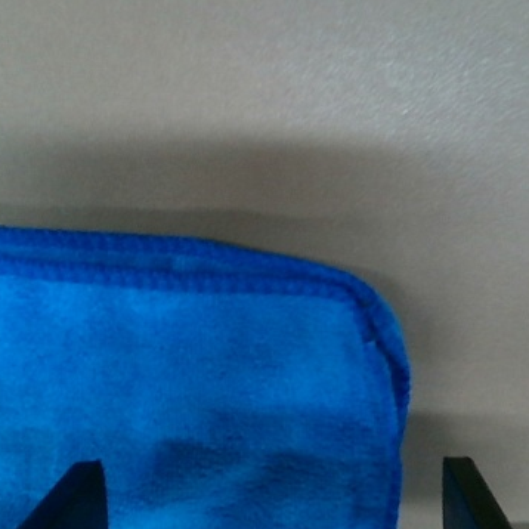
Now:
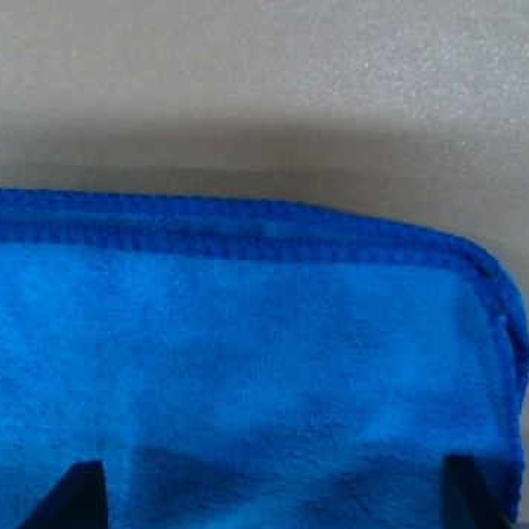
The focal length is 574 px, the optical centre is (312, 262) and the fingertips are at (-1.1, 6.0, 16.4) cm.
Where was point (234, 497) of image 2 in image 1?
[146, 503]
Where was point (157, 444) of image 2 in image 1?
[79, 455]
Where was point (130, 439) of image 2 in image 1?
[55, 451]
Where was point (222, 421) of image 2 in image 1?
[137, 434]
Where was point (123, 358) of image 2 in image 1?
[48, 377]
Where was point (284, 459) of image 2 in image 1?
[191, 469]
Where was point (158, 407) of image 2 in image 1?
[81, 421]
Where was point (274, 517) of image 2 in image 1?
[184, 522]
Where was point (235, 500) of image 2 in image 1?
[147, 506]
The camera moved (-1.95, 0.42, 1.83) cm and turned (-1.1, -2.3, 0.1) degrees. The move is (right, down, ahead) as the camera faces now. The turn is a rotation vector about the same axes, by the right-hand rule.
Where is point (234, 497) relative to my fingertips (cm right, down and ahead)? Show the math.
Match in image 1: (146, 503)
Lens distortion: small
Without the rotation = (146, 503) rotated by (1.1, 2.3, -0.1) degrees = (172, 488)
Disparity in x = 172 - 234 = -62 px
Pixels from centre = 172 - 312 = -140 px
Depth = (focal length · move right - pixels from centre · move ahead) / disparity = (574 · (-1.95) - (-140) · 1.83) / (-62) = (-1119.3 - (-256.2)) / (-62) = -863.1 / (-62) = 13.9 cm
Right of the camera = (x - centre x) · depth / focal length = (234 - 312) · 13.9 / 574 = -1.9 cm
Down from the camera = (y - centre y) · depth / focal length = (497 - 262) · 13.9 / 574 = 5.7 cm
Offset = (right, down, depth) - fingertips = (-1.9, 5.7, 13.9) - (-1.1, 6.0, 16.4) = (-0.8, -0.3, -2.5) cm
Would closing now pinch that exact spot? yes
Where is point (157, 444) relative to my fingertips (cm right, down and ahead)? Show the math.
Match in image 1: (79, 455)
Lens distortion: small
Without the rotation = (79, 455) rotated by (1.1, 2.3, -0.1) degrees = (107, 440)
Disparity in x = 107 - 157 = -50 px
Pixels from centre = 107 - 312 = -205 px
Depth = (focal length · move right - pixels from centre · move ahead) / disparity = (574 · (-1.95) - (-205) · 1.83) / (-50) = (-1119.3 - (-375.15)) / (-50) = -744.15 / (-50) = 14.9 cm
Right of the camera = (x - centre x) · depth / focal length = (157 - 312) · 14.9 / 574 = -4.0 cm
Down from the camera = (y - centre y) · depth / focal length = (444 - 262) · 14.9 / 574 = 4.7 cm
Offset = (right, down, depth) - fingertips = (-4.0, 4.7, 14.9) - (-1.1, 6.0, 16.4) = (-2.9, -1.3, -1.5) cm
Would closing now pinch that exact spot? maybe
